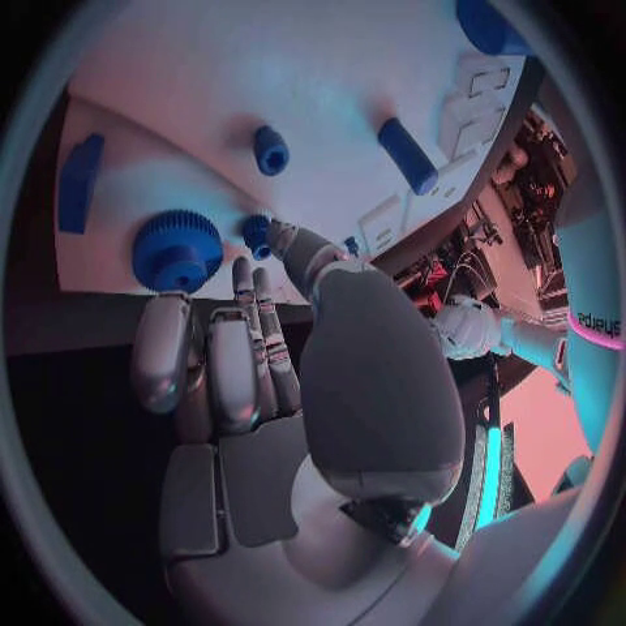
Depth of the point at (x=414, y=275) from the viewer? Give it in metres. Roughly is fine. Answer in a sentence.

It's roughly 1.46 metres from the lens.

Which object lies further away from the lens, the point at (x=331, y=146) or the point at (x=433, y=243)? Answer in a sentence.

The point at (x=433, y=243), it's more distant.

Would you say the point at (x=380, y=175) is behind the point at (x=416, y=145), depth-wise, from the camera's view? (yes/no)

yes

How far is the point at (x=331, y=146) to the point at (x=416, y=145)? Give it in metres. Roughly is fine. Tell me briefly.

Estimated: 0.05 metres.

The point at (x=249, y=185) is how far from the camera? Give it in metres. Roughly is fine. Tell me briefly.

0.08 metres or so.

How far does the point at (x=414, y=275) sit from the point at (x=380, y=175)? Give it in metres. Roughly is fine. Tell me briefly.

About 1.64 metres apart.

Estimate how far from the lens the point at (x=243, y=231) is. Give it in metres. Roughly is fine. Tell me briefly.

Roughly 0.12 metres.

